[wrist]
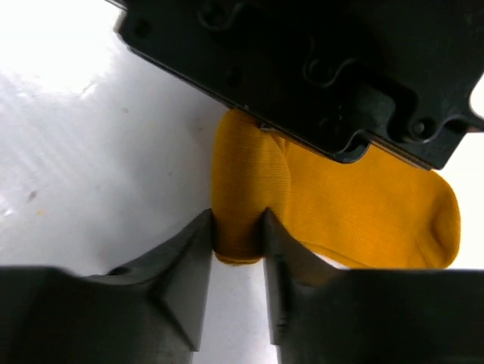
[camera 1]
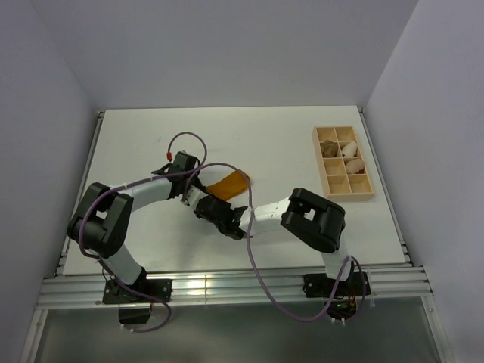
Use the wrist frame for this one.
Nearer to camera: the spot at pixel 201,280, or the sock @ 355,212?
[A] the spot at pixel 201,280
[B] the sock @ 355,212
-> A
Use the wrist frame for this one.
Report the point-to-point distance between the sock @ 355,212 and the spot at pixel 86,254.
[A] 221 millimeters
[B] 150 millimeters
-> B
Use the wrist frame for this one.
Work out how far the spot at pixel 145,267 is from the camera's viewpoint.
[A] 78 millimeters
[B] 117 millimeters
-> A
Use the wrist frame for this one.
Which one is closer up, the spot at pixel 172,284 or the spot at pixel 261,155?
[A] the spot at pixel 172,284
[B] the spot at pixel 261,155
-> A
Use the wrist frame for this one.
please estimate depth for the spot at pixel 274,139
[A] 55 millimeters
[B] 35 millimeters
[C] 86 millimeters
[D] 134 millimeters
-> D
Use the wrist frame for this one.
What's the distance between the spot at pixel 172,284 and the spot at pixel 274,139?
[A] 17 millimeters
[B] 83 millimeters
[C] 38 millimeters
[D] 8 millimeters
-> B
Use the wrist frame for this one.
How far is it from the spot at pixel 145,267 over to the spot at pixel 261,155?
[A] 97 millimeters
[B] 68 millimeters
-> B
